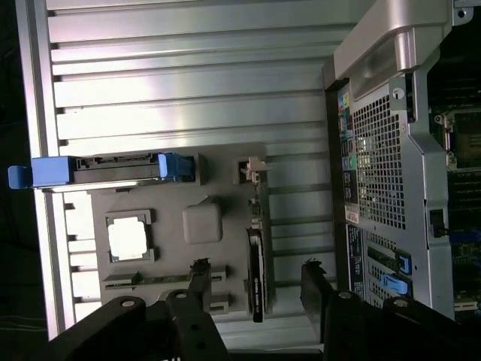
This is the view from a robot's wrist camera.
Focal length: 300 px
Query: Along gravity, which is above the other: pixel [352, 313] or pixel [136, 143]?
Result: pixel [352, 313]
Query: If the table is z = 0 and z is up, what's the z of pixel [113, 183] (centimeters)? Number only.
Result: 15.4
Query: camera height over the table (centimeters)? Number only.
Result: 37.0
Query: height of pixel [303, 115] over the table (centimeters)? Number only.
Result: 0.0
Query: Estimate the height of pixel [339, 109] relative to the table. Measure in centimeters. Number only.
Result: 1.7
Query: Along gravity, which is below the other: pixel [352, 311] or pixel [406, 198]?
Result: pixel [406, 198]
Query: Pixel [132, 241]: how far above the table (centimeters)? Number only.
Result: 2.3
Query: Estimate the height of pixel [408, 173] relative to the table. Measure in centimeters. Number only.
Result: 14.8
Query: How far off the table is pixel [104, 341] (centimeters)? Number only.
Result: 28.8
